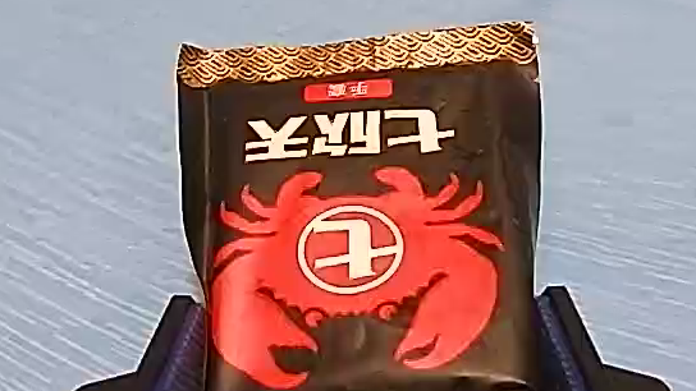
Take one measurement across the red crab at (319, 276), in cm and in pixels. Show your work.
Real size: about 4.4 cm
Edge pixels: (209, 292), (485, 253)
Apparent size = sqrt((485 - 209)^2 + (292 - 253)^2) = 279 px
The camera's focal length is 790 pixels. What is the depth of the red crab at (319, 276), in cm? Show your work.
Depth = focal length * real size / apparent size = 790 * 4.4 / 279 = 12.5 cm
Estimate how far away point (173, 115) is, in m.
0.171
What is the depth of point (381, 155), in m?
0.134
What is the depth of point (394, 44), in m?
0.150
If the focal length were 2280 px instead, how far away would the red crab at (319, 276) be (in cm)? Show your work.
Depth = focal length * real size / apparent size = 2280 * 4.4 / 279 = 36.0 cm
